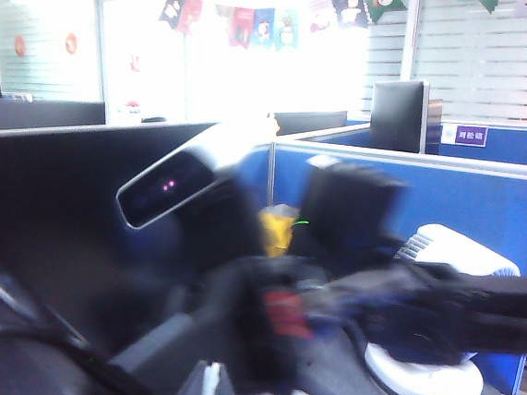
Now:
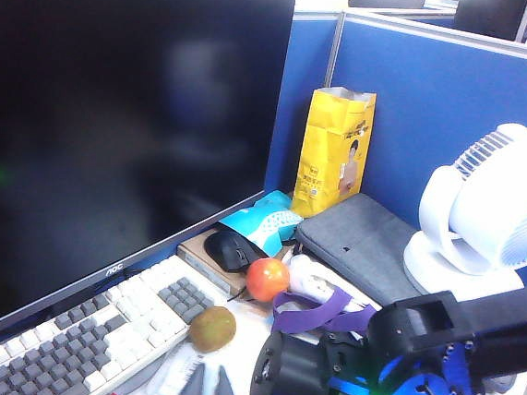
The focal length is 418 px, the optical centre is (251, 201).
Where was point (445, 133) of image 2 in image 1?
hidden
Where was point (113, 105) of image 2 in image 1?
[64, 268]
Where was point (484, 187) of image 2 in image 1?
hidden
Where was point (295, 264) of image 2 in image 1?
hidden
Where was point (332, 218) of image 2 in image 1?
hidden
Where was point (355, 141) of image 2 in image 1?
hidden
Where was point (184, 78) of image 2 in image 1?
[129, 231]
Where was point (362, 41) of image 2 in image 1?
[293, 164]
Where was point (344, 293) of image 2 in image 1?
out of view
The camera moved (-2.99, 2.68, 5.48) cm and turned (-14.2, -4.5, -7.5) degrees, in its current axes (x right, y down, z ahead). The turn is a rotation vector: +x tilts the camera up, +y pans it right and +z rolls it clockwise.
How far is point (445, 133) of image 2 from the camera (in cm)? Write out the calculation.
Match in image 1: hidden, so can't triangulate
Estimated depth: about 83.2 cm
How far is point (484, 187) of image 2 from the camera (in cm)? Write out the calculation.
Match in image 1: hidden, so can't triangulate
Estimated depth: about 63.1 cm
